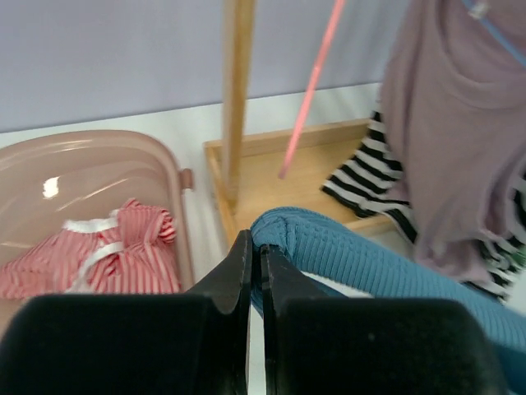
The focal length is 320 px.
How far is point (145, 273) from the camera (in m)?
0.411
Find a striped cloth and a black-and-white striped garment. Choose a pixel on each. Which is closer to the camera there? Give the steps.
Striped cloth: pixel (117, 254), depth ≈ 41.6 cm
Black-and-white striped garment: pixel (360, 184), depth ≈ 62.6 cm
Compare the depths: 41.6 < 62.6
Closer: striped cloth
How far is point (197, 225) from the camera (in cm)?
56.3
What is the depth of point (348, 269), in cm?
15.4
